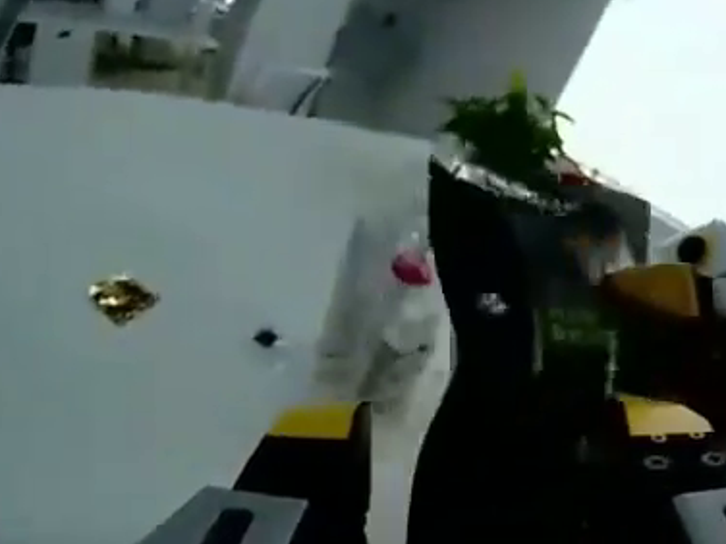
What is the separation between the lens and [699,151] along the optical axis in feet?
5.198

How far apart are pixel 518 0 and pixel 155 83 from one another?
3.330 meters

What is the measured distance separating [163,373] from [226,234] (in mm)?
269

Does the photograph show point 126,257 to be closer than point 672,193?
Yes

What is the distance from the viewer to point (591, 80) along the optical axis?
199.0cm

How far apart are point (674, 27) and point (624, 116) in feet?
2.234

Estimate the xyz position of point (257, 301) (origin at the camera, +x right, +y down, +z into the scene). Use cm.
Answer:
(-12.7, 3.7, 47.9)

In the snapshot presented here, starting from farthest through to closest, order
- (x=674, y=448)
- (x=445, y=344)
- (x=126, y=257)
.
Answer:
1. (x=445, y=344)
2. (x=126, y=257)
3. (x=674, y=448)

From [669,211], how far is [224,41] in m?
3.127

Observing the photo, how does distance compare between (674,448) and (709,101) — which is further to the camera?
(709,101)

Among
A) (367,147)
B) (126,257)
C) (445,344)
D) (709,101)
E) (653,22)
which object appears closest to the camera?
(126,257)

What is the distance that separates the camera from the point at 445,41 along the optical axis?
8.754ft

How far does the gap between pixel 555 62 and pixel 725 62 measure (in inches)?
43.50

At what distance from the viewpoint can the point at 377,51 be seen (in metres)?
3.102

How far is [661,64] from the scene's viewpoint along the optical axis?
165.2cm

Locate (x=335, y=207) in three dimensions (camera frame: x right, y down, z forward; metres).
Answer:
(-0.055, -0.121, 0.779)

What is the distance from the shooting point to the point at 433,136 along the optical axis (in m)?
2.860

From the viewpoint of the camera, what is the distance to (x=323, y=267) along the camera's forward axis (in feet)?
1.940

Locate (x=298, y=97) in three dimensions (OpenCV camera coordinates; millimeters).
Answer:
(-270, -634, 1425)

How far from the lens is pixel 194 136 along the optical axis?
0.822 meters

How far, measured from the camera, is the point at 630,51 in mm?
1773

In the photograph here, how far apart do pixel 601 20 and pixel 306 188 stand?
2321 mm

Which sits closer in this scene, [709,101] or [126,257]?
[126,257]
